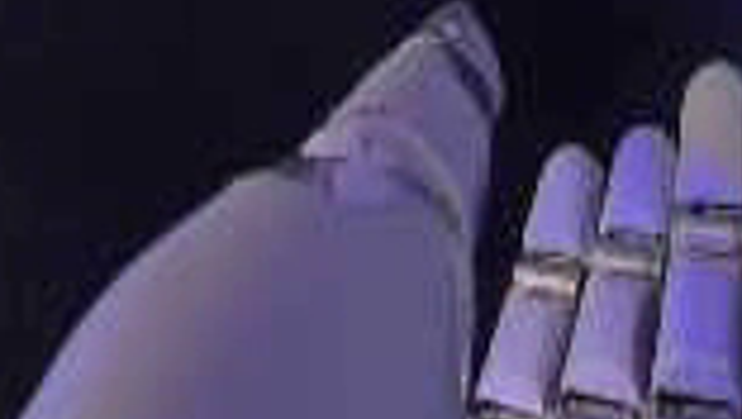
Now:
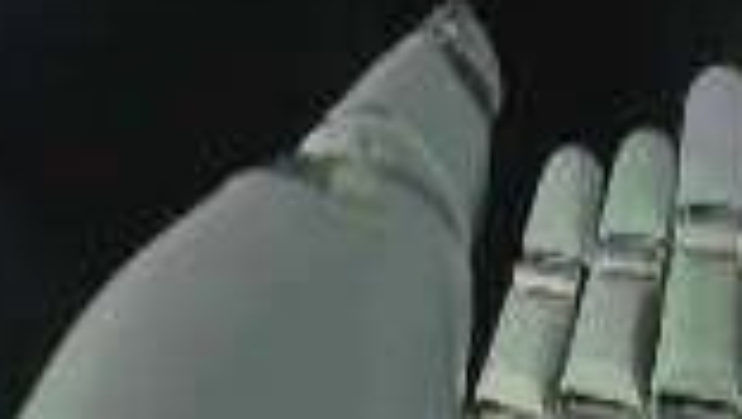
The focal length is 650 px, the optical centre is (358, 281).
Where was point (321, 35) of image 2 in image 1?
[324, 3]
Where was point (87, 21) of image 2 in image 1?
out of view
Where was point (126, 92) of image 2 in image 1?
[132, 60]
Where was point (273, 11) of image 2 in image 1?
out of view
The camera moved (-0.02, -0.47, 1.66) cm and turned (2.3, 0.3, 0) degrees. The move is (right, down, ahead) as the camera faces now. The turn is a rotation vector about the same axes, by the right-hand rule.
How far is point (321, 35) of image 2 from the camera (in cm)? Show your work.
Match in image 1: (324, 3)
Lens distortion: too large to triangulate
Estimated depth ≈ 65.0 cm
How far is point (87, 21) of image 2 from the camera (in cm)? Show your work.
Match in image 1: out of view, so can't triangulate
Estimated depth ≈ 77.3 cm
